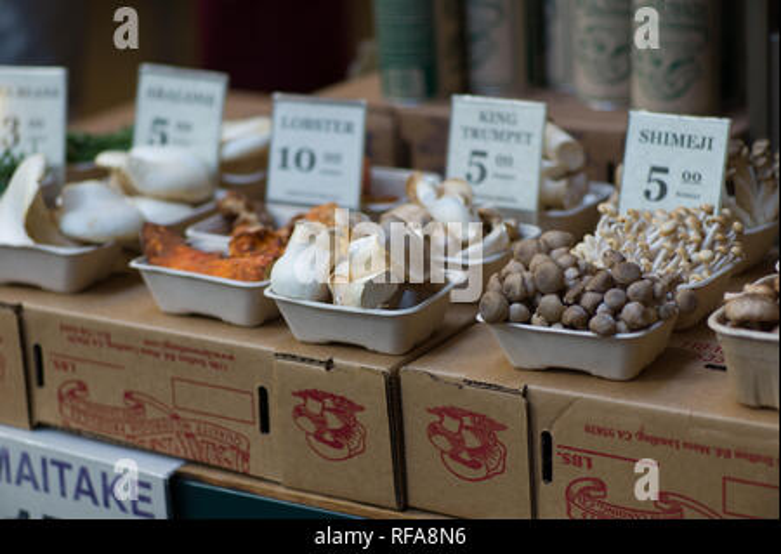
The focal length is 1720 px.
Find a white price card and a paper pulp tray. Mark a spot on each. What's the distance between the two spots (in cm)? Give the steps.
White price card: at (498, 150), depth ≈ 149.8 cm
Paper pulp tray: at (582, 348), depth ≈ 126.5 cm
Gap in the image plane ≈ 16.9 cm
Depth gap = 149.8 - 126.5 = 23.3 cm
Straight-line distance = sqrt(gap in the image plane^2 + depth gap^2) = sqrt(16.9^2 + 23.3^2) = 28.8 cm
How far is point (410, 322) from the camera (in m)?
1.33
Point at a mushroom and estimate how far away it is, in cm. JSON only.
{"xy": [160, 172], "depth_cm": 157.7}
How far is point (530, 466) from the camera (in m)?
1.29
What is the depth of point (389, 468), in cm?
133.8
